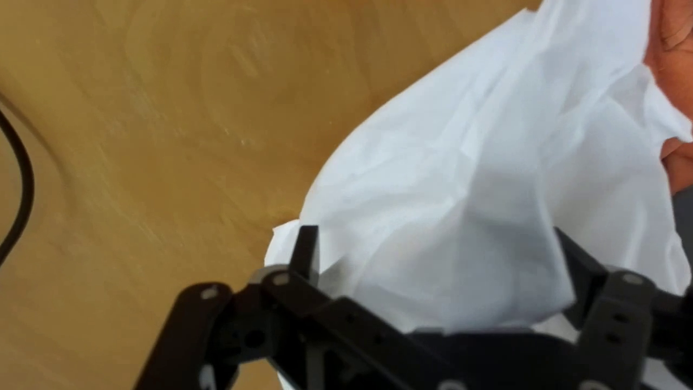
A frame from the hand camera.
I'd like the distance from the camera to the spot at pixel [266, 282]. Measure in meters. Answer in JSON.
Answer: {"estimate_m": 0.113}
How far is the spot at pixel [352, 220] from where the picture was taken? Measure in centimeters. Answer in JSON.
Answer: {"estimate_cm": 17.0}
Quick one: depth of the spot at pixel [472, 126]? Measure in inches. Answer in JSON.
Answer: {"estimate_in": 6.3}
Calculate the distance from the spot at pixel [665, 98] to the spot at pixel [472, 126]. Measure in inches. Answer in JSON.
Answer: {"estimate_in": 3.2}
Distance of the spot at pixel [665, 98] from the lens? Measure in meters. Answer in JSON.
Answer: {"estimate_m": 0.163}
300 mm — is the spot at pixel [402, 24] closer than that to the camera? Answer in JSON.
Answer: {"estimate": true}
